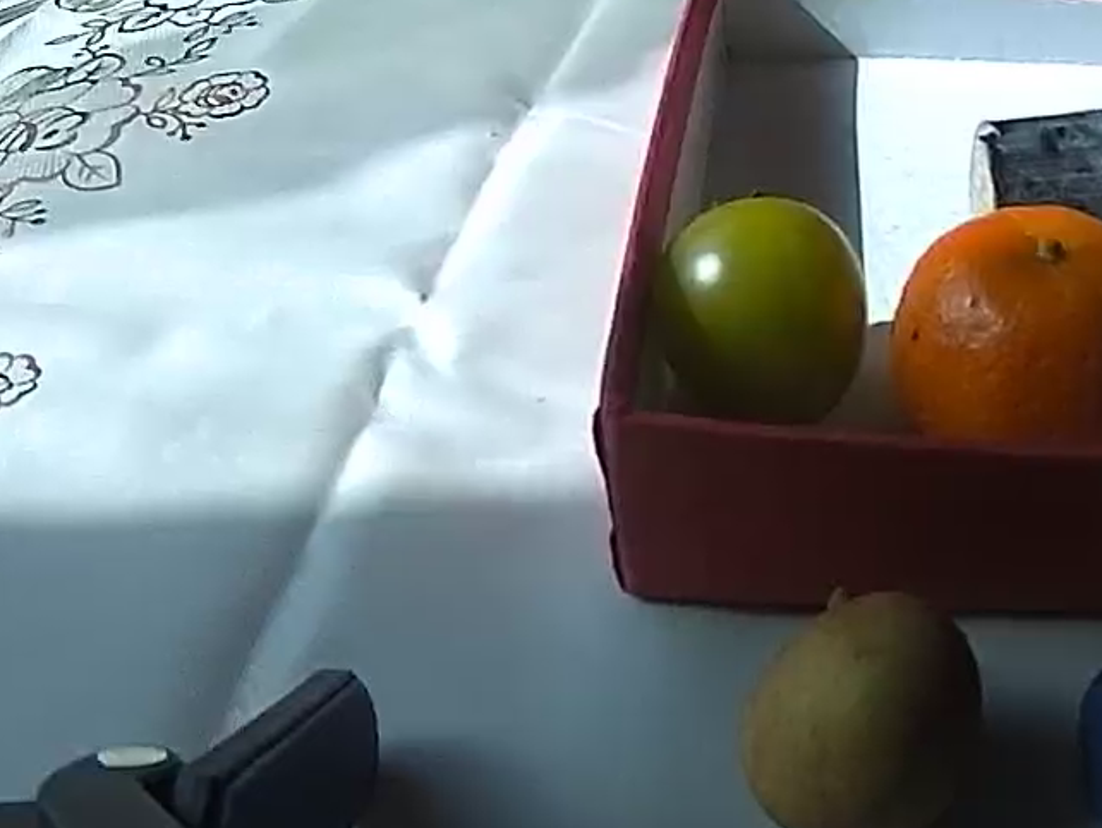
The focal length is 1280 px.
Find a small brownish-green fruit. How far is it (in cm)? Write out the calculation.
Pixel: (855, 736)
Endpoints: (775, 658), (958, 789)
Size in pixels = sqrt((958 - 775)^2 + (789 - 658)^2) = 225 px
Real size ≈ 2.6 cm
Depth = focal length * real size / size in pixels = 1280 * 2.6 / 225 = 14.8 cm
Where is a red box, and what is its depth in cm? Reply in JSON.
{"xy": [723, 511], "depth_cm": 16.4}
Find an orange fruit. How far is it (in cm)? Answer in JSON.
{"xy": [1037, 318], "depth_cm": 17.3}
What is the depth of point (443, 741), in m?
0.160
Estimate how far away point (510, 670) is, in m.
0.170
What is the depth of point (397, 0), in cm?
36.1
